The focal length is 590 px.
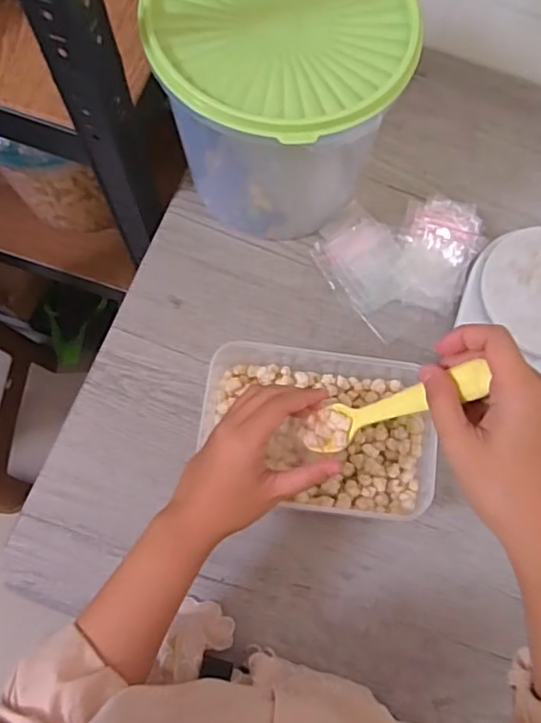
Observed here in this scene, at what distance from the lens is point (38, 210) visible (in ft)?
2.810

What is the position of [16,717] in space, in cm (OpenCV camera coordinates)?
(-14.1, 19.8, 32.4)

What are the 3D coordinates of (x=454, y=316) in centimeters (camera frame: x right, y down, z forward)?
(18.1, -4.4, 57.4)

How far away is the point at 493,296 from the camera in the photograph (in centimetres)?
55.5

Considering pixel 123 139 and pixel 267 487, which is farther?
pixel 123 139

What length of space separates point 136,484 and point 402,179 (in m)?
0.408

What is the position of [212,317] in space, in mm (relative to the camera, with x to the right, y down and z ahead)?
(-55, -41, 571)

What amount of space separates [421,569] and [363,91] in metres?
0.391

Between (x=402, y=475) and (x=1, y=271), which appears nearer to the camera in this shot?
(x=402, y=475)

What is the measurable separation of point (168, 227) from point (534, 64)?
0.433m

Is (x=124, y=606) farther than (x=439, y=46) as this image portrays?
No

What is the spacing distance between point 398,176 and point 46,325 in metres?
0.909

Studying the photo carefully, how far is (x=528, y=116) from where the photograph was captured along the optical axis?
66.3 centimetres

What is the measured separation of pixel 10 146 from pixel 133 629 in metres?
0.566

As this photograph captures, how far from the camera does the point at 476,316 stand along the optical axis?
0.560 metres

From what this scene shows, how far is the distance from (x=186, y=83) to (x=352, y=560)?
399 millimetres

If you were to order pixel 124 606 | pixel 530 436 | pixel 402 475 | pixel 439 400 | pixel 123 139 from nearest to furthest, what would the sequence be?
pixel 530 436
pixel 439 400
pixel 124 606
pixel 402 475
pixel 123 139

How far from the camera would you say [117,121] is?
521mm

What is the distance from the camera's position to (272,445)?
486 mm

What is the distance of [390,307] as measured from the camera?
0.579 meters

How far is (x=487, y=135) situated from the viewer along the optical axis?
652mm

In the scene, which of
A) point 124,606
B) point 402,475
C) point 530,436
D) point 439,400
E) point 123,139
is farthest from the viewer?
point 123,139

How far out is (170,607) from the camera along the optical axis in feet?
1.248
